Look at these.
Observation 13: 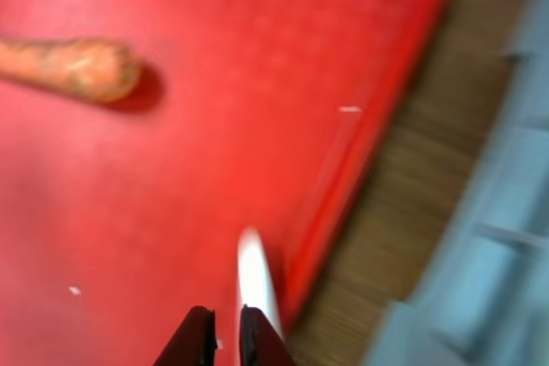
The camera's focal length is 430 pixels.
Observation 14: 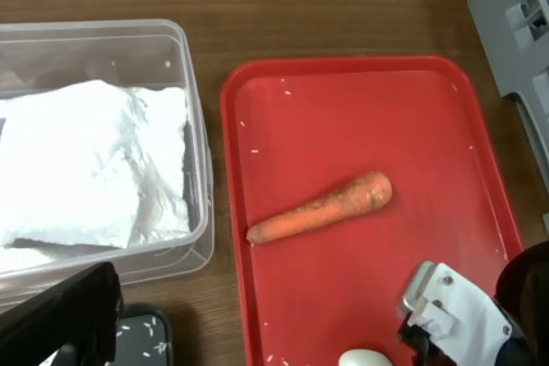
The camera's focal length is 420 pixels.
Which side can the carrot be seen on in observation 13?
Left.
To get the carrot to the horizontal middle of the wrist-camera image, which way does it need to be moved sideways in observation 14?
Left.
